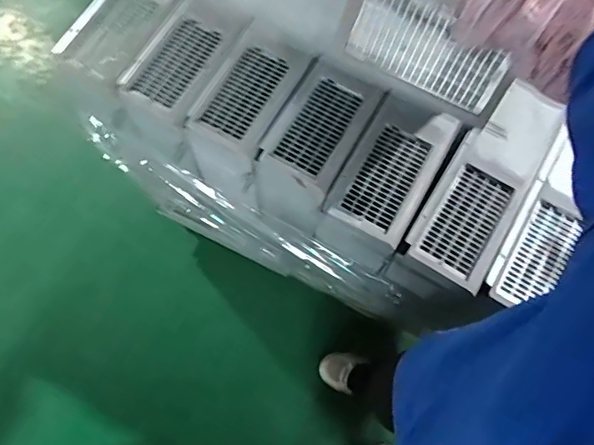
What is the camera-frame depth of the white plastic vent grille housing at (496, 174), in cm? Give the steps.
Edges: (541, 95), (439, 274)
Actual size parallel to the image plane ≈ 28.1 cm
Apparent size = √((541 - 439)² + (274 - 95)²) = 206 px
Focal length ≈ 510 px
Distance from the camera = focal length × actual size / apparent size = 510 × 28.1 / 206 = 69.6 cm
